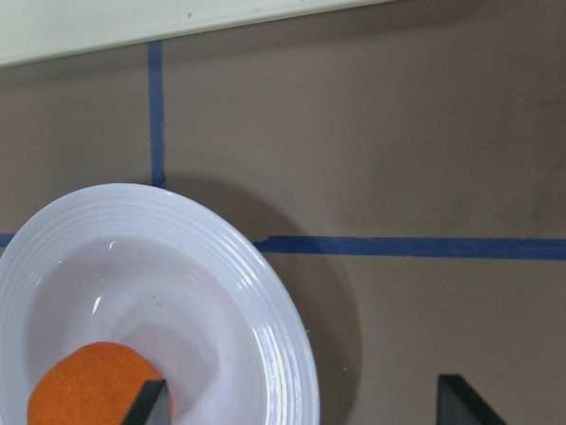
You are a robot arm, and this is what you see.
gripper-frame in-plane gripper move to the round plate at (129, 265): Left: 9.5cm / up: 2.7cm
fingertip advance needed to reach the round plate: 10.6cm
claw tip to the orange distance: 13.4cm
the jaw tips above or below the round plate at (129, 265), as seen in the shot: Below
